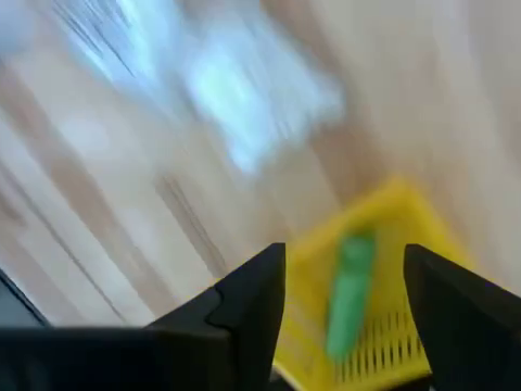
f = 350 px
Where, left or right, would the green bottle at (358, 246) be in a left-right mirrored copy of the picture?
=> left
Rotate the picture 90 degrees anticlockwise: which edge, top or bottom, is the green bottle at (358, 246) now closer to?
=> top
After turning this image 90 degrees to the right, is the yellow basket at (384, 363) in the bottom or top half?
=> bottom
